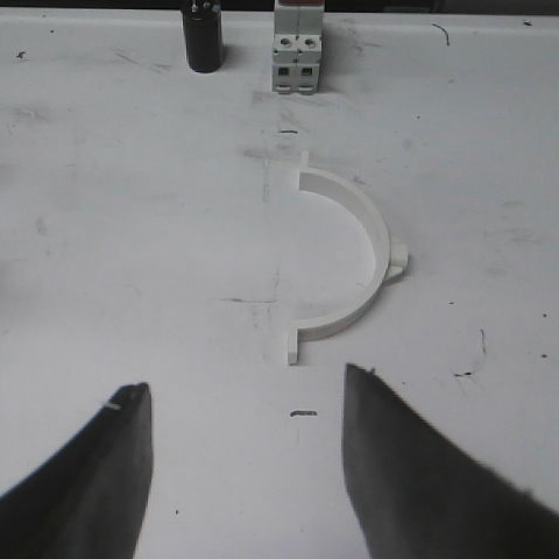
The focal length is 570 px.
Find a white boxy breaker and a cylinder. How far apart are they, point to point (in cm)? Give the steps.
White boxy breaker: at (298, 20), depth: about 41.5 cm
Cylinder: at (203, 34), depth: about 44.0 cm
Gap across the image: about 7.0 cm
Depth gap = 44.0 - 41.5 = 2.5 cm
Distance = sqrt(gap across the image^2 + depth gap^2) = sqrt(7.0^2 + 2.5^2) = 7.4 cm
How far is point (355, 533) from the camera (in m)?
0.301
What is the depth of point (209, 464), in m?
0.321
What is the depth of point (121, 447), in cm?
9.0
